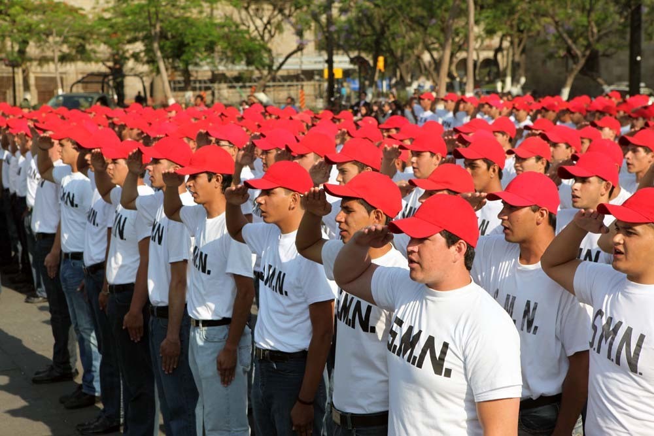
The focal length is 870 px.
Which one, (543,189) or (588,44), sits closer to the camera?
(543,189)

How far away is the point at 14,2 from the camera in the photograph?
138 ft

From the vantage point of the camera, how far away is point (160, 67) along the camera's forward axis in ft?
119

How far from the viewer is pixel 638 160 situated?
781cm

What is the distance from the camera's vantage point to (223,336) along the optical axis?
537 cm

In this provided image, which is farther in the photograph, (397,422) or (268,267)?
(268,267)

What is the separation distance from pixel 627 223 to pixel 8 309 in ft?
29.8

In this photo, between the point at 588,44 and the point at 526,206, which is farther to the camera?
the point at 588,44

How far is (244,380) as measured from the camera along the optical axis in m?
5.44

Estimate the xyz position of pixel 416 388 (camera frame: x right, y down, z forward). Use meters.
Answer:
(0.35, 0.67, 3.40)

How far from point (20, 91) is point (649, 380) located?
56.0 m

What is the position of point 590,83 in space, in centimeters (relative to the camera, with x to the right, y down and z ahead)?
(1681, -858, 5522)

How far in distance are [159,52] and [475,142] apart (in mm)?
32151

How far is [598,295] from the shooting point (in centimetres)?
389

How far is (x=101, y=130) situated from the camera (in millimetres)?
7680

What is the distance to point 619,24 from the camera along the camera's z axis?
39188mm

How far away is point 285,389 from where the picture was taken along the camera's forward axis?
475 cm

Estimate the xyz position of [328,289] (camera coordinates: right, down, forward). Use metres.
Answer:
(0.01, 0.39, 4.71)

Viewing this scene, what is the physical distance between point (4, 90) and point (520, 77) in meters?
31.9

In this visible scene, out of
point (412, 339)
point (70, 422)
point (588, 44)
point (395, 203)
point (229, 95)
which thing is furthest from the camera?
point (229, 95)

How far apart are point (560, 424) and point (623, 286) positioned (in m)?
0.88

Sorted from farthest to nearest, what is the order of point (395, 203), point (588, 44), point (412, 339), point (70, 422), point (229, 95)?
point (229, 95), point (588, 44), point (70, 422), point (395, 203), point (412, 339)

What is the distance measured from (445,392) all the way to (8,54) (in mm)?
42121
